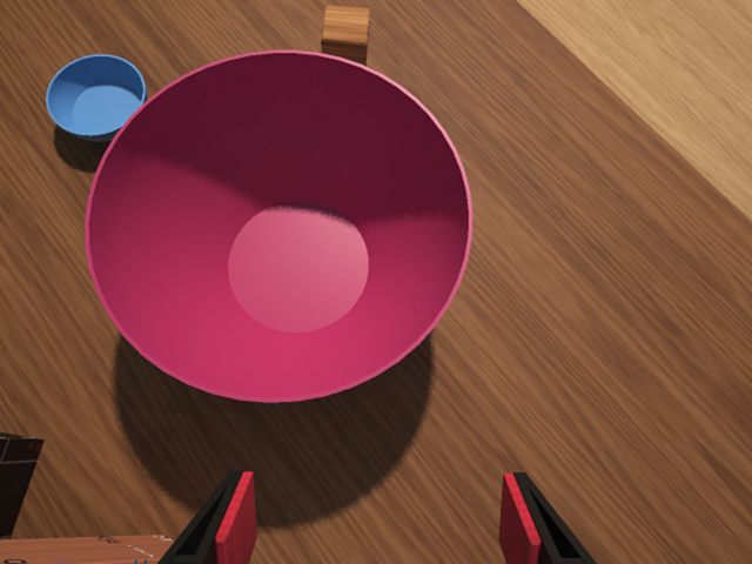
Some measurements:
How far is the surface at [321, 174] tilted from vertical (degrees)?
Approximately 40 degrees
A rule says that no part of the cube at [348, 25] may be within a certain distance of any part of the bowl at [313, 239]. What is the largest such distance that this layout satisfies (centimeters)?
Approximately 6.4cm
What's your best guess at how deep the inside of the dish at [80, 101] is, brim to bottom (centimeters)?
Approximately 1.5cm
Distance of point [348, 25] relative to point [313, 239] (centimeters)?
Approximately 13.4cm
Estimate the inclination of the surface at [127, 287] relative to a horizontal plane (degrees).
Approximately 71 degrees
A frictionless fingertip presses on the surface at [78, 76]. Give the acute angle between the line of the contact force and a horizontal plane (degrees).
Approximately 22 degrees
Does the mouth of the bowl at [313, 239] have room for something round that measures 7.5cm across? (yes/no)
Yes
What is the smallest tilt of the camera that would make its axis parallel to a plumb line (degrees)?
Approximately 18 degrees
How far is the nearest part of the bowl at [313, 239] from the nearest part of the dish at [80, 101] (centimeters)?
Approximately 5.8cm
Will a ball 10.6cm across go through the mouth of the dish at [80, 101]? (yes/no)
No
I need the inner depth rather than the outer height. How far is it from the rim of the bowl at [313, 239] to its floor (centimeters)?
Approximately 7.4cm
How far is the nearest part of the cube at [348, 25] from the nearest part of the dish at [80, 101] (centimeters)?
Approximately 10.7cm
